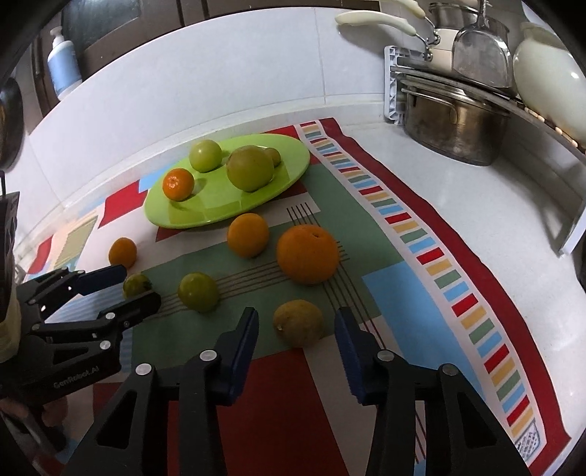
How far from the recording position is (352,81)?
32.5cm

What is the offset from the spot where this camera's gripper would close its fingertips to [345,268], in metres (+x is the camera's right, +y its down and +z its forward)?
(0.035, -0.024, 0.034)

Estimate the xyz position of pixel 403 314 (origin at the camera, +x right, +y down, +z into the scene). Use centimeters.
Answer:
(7.0, 4.1, 13.2)

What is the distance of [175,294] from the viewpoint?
164mm

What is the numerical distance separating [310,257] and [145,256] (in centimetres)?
18.0

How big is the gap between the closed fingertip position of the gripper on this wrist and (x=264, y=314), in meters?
0.028

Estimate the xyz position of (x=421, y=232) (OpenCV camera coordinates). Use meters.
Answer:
(0.110, -0.017, 0.176)

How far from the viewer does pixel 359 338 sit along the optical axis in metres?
0.085

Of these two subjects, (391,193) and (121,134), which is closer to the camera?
(391,193)

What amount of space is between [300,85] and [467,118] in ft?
0.905

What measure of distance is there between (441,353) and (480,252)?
10.7 cm

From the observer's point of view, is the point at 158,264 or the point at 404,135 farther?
the point at 404,135

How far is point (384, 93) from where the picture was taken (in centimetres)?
35.3

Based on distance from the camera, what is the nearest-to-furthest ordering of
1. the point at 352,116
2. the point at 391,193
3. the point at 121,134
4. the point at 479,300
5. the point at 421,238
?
the point at 479,300
the point at 421,238
the point at 391,193
the point at 121,134
the point at 352,116

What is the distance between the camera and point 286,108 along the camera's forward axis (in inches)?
13.18

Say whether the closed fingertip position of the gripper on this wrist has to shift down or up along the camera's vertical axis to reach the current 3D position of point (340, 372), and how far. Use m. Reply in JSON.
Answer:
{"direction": "down", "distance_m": 0.033}

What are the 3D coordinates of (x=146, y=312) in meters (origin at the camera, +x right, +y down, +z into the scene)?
(-0.113, 0.046, 0.138)

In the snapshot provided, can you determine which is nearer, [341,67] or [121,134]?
[121,134]

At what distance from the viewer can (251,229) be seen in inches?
6.48

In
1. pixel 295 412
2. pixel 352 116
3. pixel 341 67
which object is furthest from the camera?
pixel 352 116

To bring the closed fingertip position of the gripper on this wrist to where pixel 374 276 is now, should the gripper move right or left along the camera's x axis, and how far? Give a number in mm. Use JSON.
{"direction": "right", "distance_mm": 55}

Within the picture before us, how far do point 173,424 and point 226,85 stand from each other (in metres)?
0.422

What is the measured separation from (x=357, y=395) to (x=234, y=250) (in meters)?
0.133

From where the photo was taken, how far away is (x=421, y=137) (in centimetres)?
29.0

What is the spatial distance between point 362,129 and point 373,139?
5.2cm

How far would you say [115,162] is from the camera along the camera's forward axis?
29.1 centimetres

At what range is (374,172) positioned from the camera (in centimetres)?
24.8
